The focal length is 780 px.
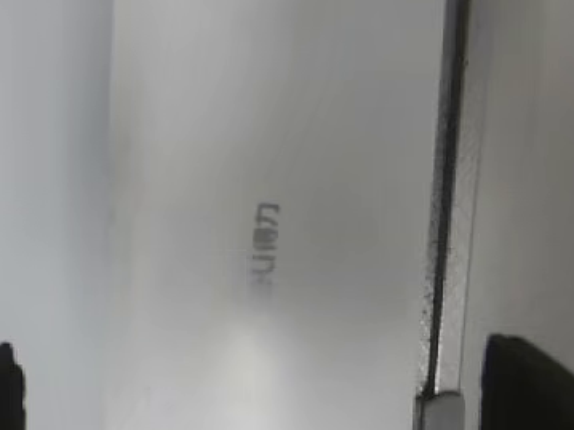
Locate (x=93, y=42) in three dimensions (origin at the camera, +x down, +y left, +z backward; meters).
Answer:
(-0.039, 0.044, -0.177)

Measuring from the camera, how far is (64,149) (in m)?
0.18

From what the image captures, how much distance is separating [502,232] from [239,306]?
0.07 meters

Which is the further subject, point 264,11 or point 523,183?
point 523,183

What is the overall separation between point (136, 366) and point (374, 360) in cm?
4.8

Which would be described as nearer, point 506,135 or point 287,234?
point 287,234

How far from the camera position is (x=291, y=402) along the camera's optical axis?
0.16m

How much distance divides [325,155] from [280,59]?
0.02 m

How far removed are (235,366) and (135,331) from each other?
0.02 metres

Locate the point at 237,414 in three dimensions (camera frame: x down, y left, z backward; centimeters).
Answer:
(4.1, 1.0, -15.8)

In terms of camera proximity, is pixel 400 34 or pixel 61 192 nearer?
pixel 400 34

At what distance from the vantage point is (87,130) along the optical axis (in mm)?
180

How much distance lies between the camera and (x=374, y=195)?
0.497 ft

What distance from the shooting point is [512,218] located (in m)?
0.18

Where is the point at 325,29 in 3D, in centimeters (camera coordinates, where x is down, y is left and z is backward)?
(-3.5, -0.7, -15.0)

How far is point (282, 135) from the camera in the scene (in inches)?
5.95

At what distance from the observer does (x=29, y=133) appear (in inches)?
7.13

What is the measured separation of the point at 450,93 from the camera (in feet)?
0.57

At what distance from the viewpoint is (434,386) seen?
0.593 feet

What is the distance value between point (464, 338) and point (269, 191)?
6.8cm

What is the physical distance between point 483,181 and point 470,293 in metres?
0.03
